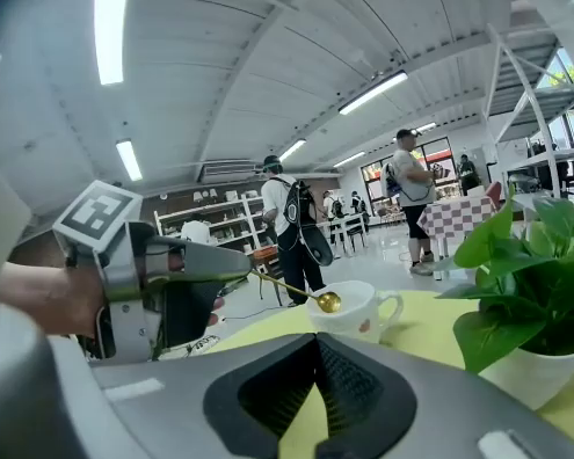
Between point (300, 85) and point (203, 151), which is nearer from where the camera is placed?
point (300, 85)

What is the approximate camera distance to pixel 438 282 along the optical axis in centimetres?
128.8

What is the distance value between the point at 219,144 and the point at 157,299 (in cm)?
372.5

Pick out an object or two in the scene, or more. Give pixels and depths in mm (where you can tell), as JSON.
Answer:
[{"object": "potted green plant", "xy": [546, 291]}, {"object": "cup", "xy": [363, 310], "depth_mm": 171}, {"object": "spoon bowl", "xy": [328, 300]}]

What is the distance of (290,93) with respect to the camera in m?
2.270

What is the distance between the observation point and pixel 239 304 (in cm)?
237.9

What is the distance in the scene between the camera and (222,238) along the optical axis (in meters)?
3.987

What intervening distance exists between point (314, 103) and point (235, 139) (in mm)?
1593

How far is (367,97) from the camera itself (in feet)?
6.653

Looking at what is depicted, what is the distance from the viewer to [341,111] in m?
2.373

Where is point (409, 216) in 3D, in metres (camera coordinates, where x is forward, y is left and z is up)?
(1.630, -1.329, 0.174)

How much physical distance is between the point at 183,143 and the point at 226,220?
1875 millimetres

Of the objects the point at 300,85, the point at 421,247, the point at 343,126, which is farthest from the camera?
the point at 343,126

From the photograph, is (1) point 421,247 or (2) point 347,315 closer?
(2) point 347,315

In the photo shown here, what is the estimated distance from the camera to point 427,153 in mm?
3674

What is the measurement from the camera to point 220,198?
417.5 centimetres

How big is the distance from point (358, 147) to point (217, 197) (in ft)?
12.425

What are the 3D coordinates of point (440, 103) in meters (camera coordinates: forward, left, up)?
(2.389, -2.983, 2.740)
